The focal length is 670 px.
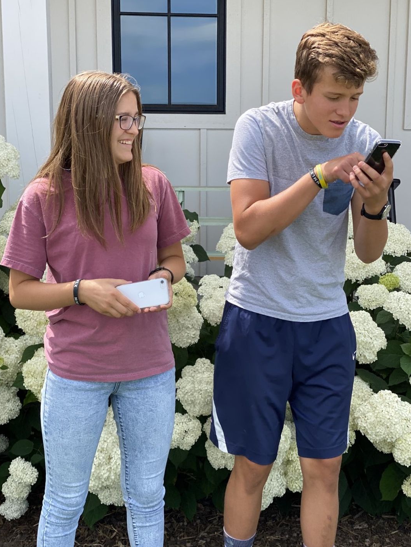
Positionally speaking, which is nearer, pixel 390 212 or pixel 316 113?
pixel 316 113

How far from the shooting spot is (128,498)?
80.5 inches

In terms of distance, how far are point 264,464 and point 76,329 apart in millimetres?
720

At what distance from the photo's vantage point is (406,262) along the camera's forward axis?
2992 mm

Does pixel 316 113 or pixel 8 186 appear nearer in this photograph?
pixel 316 113

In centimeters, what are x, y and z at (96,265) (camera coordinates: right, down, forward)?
(-31, -2, 187)

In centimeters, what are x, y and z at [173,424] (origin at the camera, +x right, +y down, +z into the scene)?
(-10, 46, 204)

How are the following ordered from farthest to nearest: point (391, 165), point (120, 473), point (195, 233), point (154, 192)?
point (195, 233)
point (120, 473)
point (154, 192)
point (391, 165)

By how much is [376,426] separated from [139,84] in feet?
11.0

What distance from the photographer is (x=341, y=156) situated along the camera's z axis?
6.30 feet

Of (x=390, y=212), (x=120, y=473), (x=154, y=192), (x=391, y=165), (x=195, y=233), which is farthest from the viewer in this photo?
(x=390, y=212)

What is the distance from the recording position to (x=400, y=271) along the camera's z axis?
295cm

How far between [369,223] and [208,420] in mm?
1161

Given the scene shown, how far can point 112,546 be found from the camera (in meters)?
2.76

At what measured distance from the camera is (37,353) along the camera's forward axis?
2.70 m

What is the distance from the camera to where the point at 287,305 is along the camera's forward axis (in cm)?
196

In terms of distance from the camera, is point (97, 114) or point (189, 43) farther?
point (189, 43)

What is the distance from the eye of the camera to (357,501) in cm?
289

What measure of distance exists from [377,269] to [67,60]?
9.60 feet

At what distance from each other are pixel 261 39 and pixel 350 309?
262cm

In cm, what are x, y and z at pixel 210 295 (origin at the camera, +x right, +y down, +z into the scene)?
(2, 9, 281)

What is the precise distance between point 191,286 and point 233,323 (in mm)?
672

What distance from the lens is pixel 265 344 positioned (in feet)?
6.50
